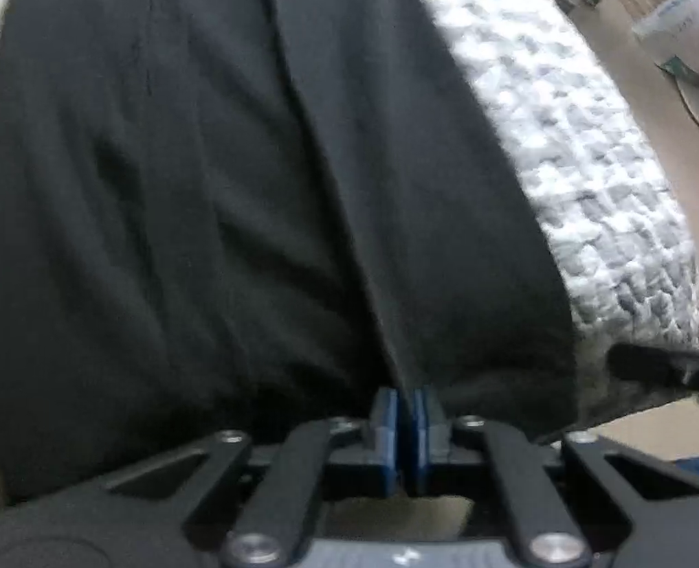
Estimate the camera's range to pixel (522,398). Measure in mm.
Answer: 206 millimetres
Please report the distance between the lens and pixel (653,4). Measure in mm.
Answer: 1443 millimetres
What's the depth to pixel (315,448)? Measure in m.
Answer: 0.09 metres
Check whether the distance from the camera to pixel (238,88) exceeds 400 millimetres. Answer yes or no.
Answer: no
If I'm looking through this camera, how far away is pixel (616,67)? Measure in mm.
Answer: 1279 millimetres
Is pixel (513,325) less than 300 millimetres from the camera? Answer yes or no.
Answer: yes
